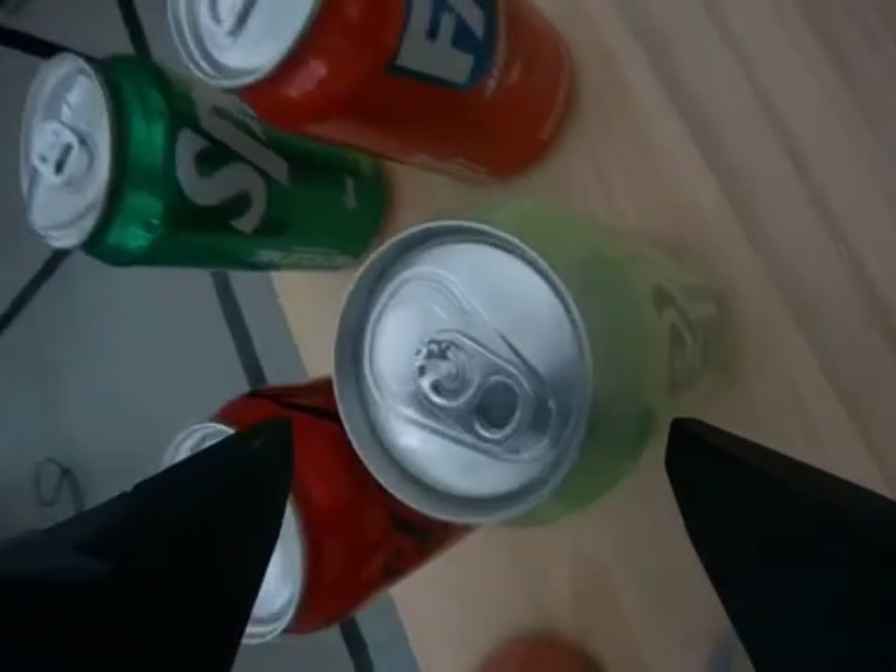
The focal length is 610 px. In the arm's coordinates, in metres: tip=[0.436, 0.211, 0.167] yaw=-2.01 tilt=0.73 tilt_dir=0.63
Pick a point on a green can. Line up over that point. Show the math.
Green can: pixel (534, 333)
Going straight down, the gripper lands at: (488, 447)
Gap right in the image: about 0.010 m
Gap up in the image: about 0.021 m
Image right, in the arm's axes = (cos(yaw), sin(yaw)) = (cos(-2.01), sin(-2.01)) = (-0.425, -0.905)
Image up, in the arm's axes = (-sin(yaw), cos(yaw)) = (0.905, -0.425)
Move = gap right * image right + gap up * image up = 0.010 * (-0.425, -0.905) + 0.021 * (0.905, -0.425) = (0.015, -0.018) m
Target = tip + move = (0.436, 0.211) + (0.015, -0.018) = (0.451, 0.193) m
Distance to move = sqrt(0.015^2 + (-0.018)^2) = 0.023 m
Lined up before the move (within 0.02 m)? 0.023 >= 0.02, so no
